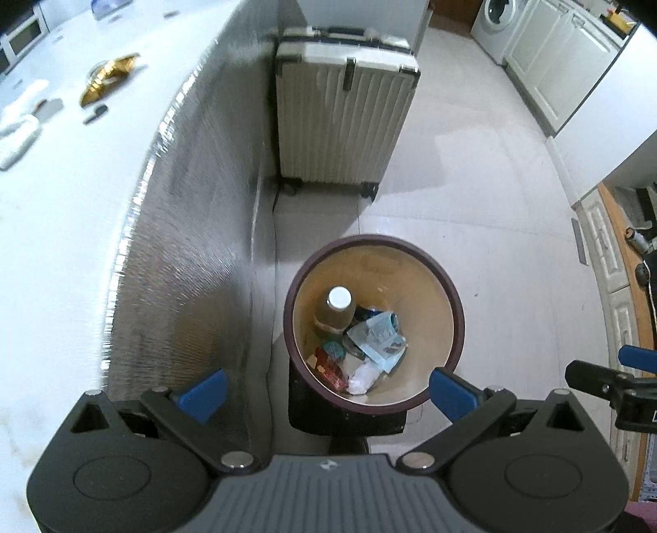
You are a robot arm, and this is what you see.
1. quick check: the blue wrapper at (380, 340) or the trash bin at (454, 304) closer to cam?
The trash bin.
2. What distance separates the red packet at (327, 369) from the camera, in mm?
Approx. 563 mm.
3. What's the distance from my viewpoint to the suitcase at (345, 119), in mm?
Approx. 704 mm.
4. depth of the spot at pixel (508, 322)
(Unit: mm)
Approx. 954 mm.
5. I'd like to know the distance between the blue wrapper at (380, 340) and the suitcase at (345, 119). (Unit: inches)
Approx. 22.5 in.
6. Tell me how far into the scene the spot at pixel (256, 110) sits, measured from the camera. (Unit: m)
Approx. 0.470 m.
